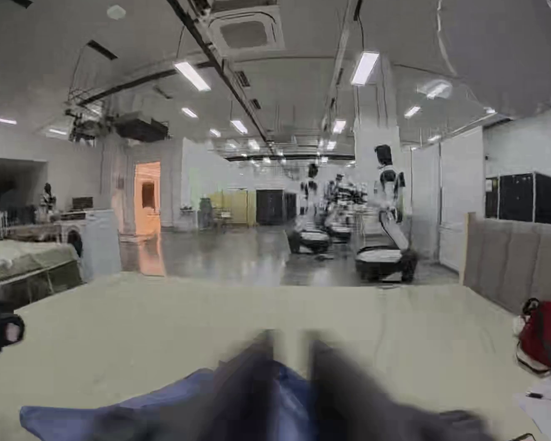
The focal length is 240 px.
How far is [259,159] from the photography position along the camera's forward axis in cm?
813.6

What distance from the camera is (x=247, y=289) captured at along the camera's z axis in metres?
1.06

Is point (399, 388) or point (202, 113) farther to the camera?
point (202, 113)

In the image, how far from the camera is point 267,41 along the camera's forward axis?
2.82m

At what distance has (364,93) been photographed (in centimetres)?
550.1

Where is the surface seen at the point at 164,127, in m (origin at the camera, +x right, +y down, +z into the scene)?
(-3.555, -2.959, 6.673)

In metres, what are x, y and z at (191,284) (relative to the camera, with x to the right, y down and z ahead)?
(-0.422, 0.314, 1.106)

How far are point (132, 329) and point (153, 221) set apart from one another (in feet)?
24.54

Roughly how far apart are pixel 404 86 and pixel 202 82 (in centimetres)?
608.7

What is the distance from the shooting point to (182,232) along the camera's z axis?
684.8 cm

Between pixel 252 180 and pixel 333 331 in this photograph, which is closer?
pixel 333 331

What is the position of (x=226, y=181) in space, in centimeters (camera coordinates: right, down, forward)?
(-172.3, -136.7, 808.2)

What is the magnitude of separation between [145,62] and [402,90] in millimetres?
7758

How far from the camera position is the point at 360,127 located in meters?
5.62

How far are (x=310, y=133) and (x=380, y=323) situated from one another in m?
8.64

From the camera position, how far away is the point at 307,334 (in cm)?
64.6

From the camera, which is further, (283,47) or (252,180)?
(252,180)

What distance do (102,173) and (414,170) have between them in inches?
344.90

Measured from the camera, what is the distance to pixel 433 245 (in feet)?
9.82

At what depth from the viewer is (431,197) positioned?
3070 millimetres

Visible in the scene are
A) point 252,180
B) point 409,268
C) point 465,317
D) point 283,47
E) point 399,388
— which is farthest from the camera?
point 252,180

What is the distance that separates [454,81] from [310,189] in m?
6.54

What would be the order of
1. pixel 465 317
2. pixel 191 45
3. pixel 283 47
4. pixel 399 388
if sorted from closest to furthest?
pixel 399 388
pixel 465 317
pixel 283 47
pixel 191 45
